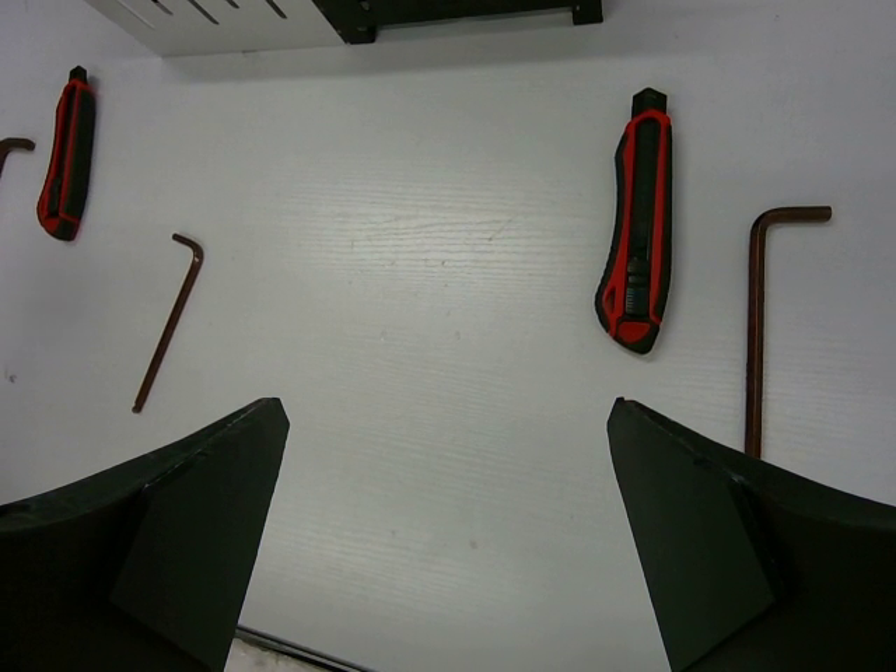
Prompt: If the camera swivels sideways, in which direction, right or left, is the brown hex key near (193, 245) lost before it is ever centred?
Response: right

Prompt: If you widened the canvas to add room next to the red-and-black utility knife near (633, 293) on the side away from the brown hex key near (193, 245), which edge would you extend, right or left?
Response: right

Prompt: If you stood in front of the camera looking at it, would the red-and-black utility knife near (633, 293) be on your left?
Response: yes

